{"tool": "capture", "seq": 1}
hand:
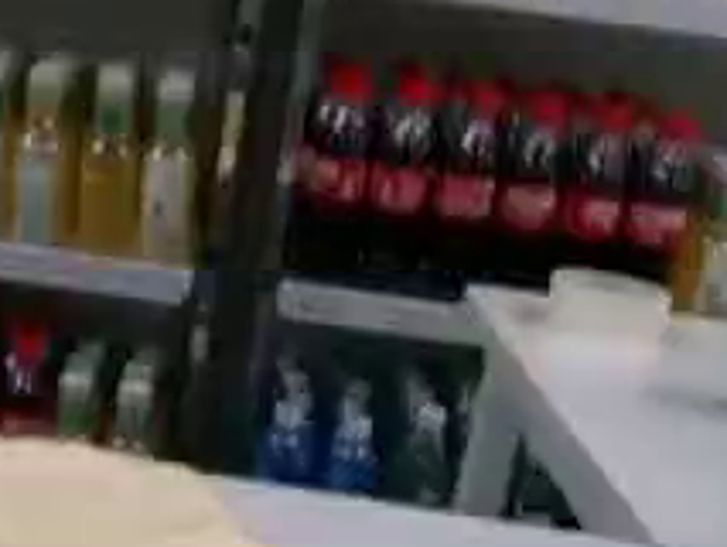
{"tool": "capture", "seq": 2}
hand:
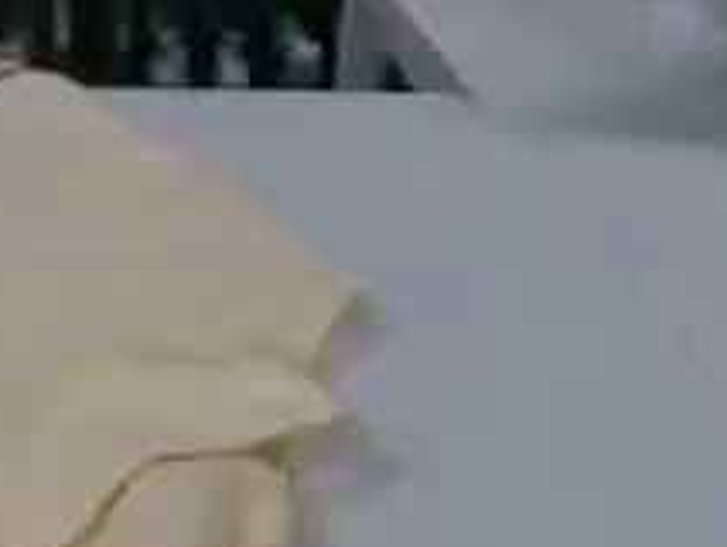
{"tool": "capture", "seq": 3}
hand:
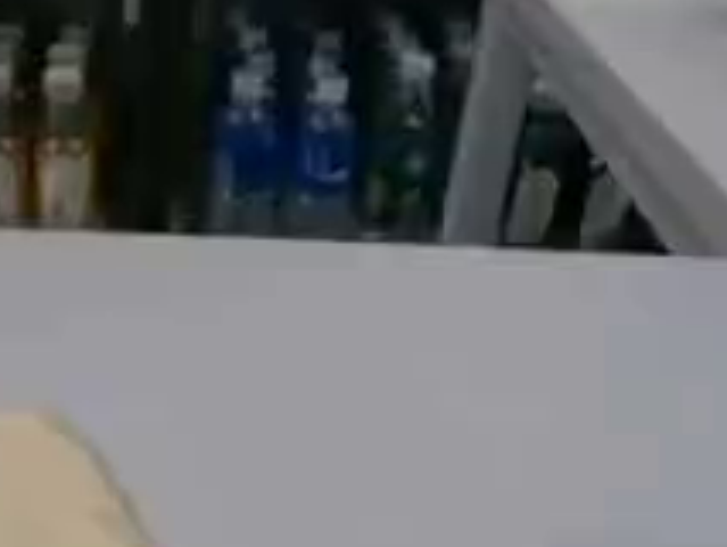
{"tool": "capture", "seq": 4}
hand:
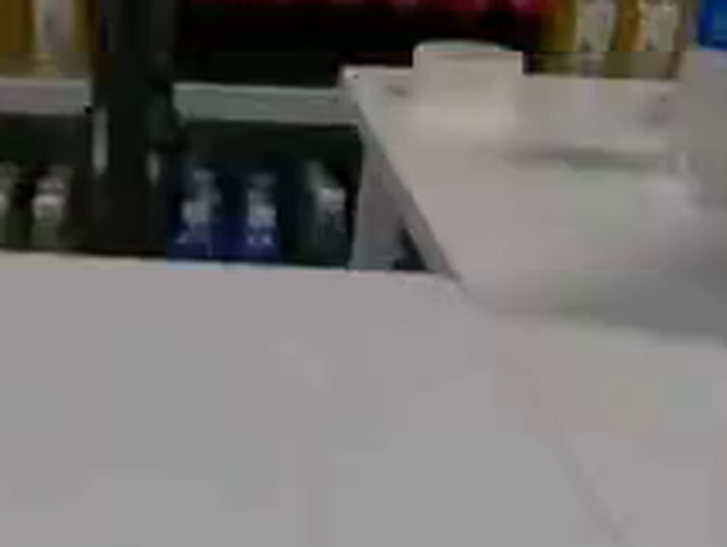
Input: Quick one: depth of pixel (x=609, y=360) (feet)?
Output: 2 feet
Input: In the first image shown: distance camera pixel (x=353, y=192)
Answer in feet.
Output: 4 feet
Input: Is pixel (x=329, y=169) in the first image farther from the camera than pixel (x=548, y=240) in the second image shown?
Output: yes
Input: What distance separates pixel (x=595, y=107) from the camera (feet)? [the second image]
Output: 2 feet
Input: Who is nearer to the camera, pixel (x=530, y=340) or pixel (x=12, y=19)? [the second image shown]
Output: pixel (x=530, y=340)
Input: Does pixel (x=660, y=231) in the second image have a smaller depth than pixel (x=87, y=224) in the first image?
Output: yes
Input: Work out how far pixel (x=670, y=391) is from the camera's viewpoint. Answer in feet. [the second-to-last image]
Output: 1 foot
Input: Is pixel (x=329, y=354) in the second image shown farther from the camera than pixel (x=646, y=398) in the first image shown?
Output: no
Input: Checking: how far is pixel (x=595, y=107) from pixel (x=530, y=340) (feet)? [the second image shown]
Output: 1 foot
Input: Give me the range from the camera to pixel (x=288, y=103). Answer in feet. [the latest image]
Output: 4 feet
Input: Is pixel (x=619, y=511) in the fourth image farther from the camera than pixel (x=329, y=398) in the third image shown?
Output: yes
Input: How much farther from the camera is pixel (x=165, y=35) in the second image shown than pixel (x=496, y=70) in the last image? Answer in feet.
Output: 1 foot
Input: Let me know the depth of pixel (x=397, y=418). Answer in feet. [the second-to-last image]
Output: 1 foot
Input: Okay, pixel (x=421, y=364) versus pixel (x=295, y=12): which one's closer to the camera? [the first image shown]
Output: pixel (x=295, y=12)
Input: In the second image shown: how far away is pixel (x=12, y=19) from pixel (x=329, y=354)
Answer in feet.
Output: 4 feet
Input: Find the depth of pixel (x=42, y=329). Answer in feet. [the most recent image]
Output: 2 feet
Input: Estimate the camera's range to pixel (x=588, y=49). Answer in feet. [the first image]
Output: 5 feet
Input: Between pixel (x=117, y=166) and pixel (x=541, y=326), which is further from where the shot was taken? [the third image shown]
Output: pixel (x=117, y=166)
